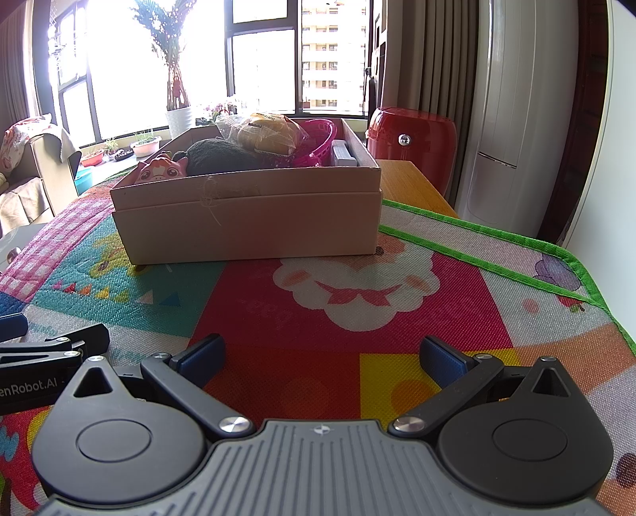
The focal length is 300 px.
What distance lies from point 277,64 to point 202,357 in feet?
9.688

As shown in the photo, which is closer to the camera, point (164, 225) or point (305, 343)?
point (305, 343)

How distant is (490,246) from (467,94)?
0.880m

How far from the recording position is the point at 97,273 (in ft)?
0.652

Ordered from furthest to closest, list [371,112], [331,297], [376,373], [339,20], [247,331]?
[339,20]
[371,112]
[331,297]
[247,331]
[376,373]

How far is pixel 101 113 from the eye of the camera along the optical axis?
8.169ft

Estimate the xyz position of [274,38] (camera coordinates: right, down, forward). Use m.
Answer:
(-0.449, -2.128, 2.117)

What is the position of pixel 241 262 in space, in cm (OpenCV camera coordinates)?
(-5.8, -0.4, 20.9)

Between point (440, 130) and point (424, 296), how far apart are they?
2.172 ft

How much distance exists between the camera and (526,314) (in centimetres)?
16.5

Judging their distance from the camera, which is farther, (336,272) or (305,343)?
(336,272)

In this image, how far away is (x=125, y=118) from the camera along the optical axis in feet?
8.423

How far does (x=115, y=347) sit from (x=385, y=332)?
0.163 metres

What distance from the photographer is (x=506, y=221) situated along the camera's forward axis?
0.822 m

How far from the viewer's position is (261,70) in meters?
2.330

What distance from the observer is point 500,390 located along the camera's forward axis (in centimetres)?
7.4

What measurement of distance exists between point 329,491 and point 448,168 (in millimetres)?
849

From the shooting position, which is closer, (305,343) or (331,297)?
(305,343)

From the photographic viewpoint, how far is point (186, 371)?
9.2 cm

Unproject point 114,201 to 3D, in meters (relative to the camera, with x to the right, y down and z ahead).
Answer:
(-0.150, -0.048, 0.172)

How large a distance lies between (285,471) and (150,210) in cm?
19.0

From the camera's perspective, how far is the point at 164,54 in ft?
6.229

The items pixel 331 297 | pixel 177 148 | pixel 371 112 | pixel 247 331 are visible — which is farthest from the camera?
pixel 371 112
